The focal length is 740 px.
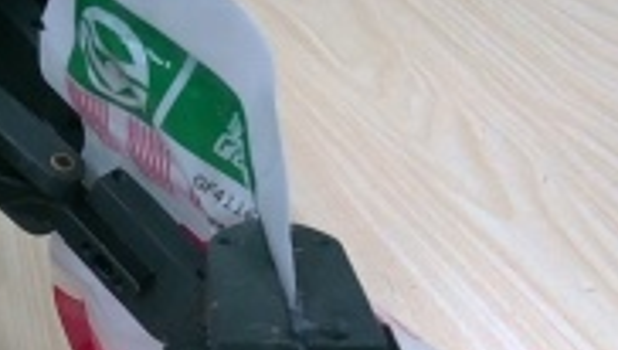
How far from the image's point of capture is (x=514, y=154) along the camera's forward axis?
33.8cm

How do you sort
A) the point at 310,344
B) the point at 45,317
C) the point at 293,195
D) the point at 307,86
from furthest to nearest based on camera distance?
the point at 307,86
the point at 293,195
the point at 45,317
the point at 310,344

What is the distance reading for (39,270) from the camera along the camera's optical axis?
29.5cm

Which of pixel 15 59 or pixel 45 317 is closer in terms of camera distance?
pixel 15 59

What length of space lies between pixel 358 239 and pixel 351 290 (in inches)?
8.29

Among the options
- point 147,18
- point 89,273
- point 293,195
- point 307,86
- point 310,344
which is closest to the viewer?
point 310,344

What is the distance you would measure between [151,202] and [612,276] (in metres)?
0.20

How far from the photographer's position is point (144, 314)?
146mm

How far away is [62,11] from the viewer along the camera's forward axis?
0.13 metres

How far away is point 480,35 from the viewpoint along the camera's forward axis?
0.41 m

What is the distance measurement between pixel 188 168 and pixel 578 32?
0.32 m

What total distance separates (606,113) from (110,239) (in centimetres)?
27.6

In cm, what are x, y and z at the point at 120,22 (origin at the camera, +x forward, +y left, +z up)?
(12.5, 3.2, 2.6)

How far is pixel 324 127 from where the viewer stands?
358 mm

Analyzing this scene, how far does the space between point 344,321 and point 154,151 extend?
64 millimetres

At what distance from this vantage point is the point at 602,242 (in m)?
0.30

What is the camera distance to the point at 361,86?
38.1 centimetres

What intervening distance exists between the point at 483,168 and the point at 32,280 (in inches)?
7.78

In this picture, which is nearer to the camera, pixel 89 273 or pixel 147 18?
pixel 147 18

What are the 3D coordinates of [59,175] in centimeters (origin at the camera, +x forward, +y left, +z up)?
(13.9, 4.9, 0.0)

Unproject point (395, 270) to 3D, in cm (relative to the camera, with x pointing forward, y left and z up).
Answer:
(29.1, -3.2, -3.7)

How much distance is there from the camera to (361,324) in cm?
8.6

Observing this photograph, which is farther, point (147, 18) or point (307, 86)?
point (307, 86)
